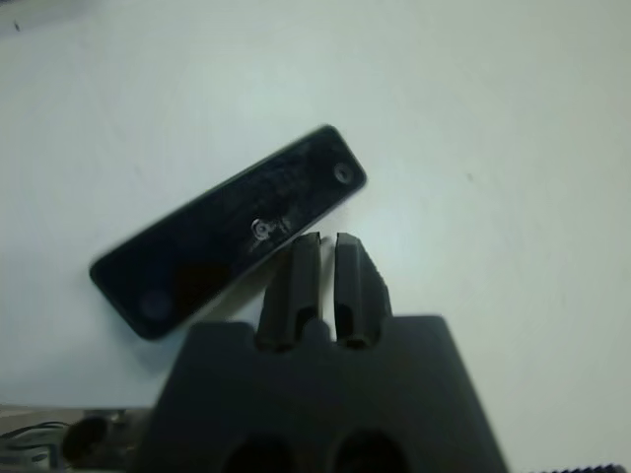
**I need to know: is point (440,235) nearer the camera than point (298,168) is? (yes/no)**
No

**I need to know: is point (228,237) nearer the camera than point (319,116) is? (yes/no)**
Yes

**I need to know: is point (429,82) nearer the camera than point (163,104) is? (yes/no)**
No

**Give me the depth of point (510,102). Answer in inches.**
Approx. 6.8 in

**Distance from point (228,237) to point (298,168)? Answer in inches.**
Approx. 1.4 in

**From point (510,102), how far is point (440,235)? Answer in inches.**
Approx. 4.1 in

